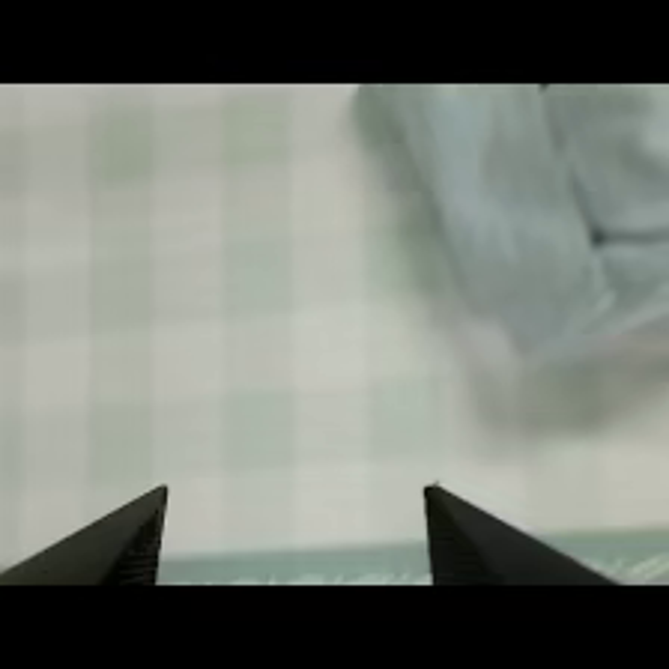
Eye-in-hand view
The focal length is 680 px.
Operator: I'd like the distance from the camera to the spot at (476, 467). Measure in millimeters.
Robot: The camera sees the spot at (476, 467) at a depth of 359 mm.
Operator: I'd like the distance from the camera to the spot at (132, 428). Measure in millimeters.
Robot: The camera sees the spot at (132, 428) at a depth of 381 mm.
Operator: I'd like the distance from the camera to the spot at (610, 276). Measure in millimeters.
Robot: The camera sees the spot at (610, 276) at a depth of 356 mm.
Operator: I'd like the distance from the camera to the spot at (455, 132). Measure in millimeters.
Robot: The camera sees the spot at (455, 132) at a depth of 372 mm.
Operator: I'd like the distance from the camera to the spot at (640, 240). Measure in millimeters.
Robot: The camera sees the spot at (640, 240) at a depth of 355 mm.
